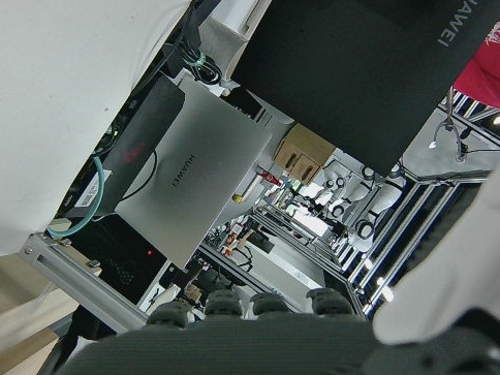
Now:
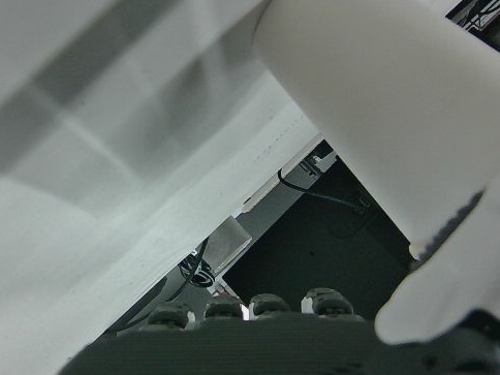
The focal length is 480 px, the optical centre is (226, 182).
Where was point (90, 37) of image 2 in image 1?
out of view
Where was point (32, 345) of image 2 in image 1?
[65, 44]
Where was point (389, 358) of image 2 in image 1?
on the gripper
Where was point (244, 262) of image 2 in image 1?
[246, 58]
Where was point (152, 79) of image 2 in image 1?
out of view
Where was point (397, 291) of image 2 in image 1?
on the gripper
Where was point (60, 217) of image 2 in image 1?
out of view
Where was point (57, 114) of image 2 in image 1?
out of view
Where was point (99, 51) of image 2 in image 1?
out of view
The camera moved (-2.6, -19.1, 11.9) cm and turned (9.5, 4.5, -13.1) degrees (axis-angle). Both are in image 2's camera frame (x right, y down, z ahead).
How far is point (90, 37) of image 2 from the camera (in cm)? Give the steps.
Same point in image 1: out of view, so can't triangulate
Depth by eye: about 12.0 cm
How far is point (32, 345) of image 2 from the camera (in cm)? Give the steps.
Same point in image 1: (65, 44)
Lens distortion: small
With the camera's turn undone = (65, 44) rotated by (-9.5, -4.5, 13.1) degrees = (56, 88)
Parallax in y = 88 - 345 = -257 px
Pixels from centre = 88 - 182 = -94 px
Depth = (focal length * move down - pixels from centre * move ahead) / parallax = (480 * (-19.1) - (-94) * 11.9) / (-257) = (-9168 - (-1118.6)) / (-257) = -8049.4 / (-257) = 31.3 cm
